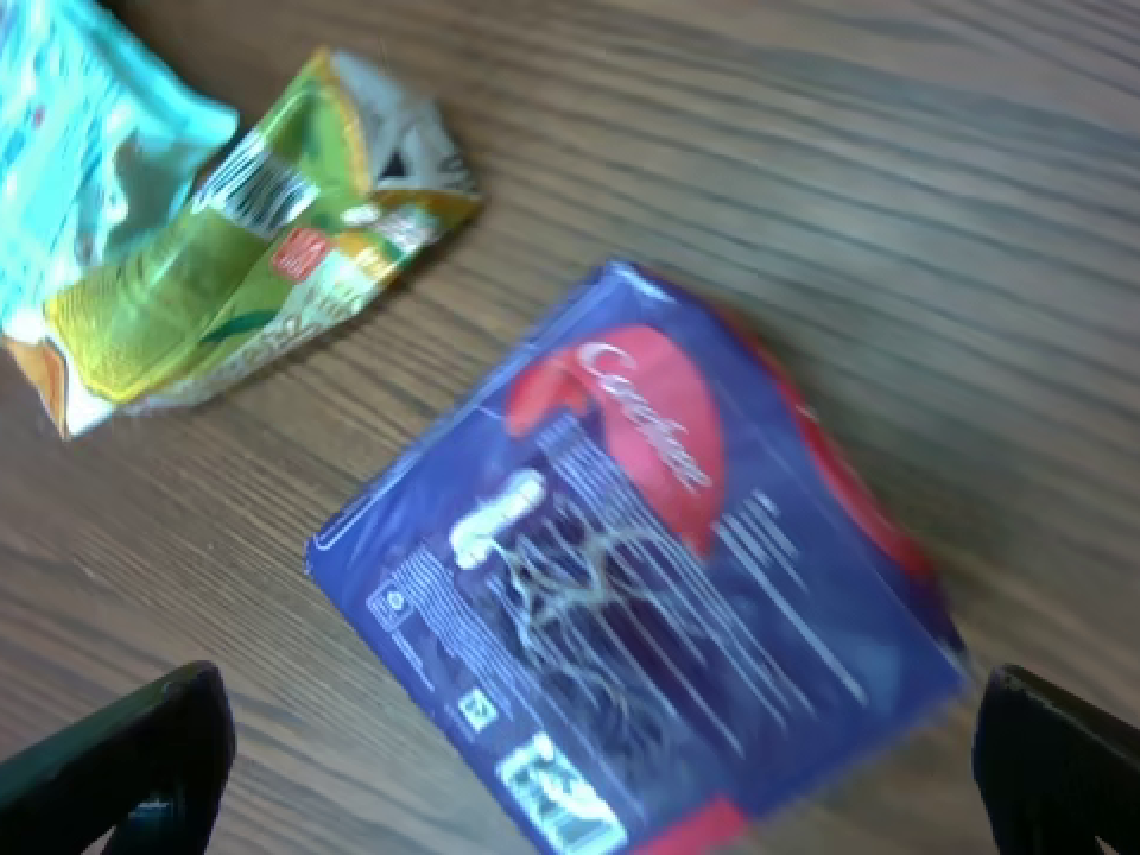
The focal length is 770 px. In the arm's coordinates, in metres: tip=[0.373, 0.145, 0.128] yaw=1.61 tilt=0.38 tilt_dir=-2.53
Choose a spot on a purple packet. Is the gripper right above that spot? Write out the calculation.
Purple packet: at (630, 583)
Going straight down, the gripper lands at: (676, 540)
Gap right in the image ≈ -0.009 m
Gap up in the image ≈ -0.011 m
Image right, in the arm's axes = (cos(yaw), sin(yaw)) = (cos(1.61), sin(1.61)) = (-0.039, 0.999)
Image up, in the arm's axes = (-sin(yaw), cos(yaw)) = (-0.999, -0.039)
Move = gap right · image right + gap up · image up = -0.009 · (-0.039, 0.999) + (-0.011) · (-0.999, -0.039) = (0.011, -0.009) m
Goal = tip + move = (0.373, 0.145) + (0.011, -0.009) = (0.384, 0.136) m
Distance to move = √(0.011² + (-0.009)²) = 0.014 m
Lined up (within 0.02 m)? 0.014 < 0.02, so yes
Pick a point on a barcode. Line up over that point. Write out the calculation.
Barcode: at (571, 815)
Going straight down, the gripper lands at: (676, 540)
Gap right in the image ≈ -0.024 m
Gap up in the image ≈ -0.070 m
Image right, in the arm's axes = (cos(yaw), sin(yaw)) = (cos(1.61), sin(1.61)) = (-0.039, 0.999)
Image up, in the arm's axes = (-sin(yaw), cos(yaw)) = (-0.999, -0.039)
Move = gap right · image right + gap up · image up = -0.024 · (-0.039, 0.999) + (-0.070) · (-0.999, -0.039) = (0.071, -0.021) m
Goal = tip + move = (0.373, 0.145) + (0.071, -0.021) = (0.444, 0.124) m
Distance to move = √(0.071² + (-0.021)²) = 0.074 m
Lined up before moving (within 0.02 m)? 0.074 ≥ 0.02, so no
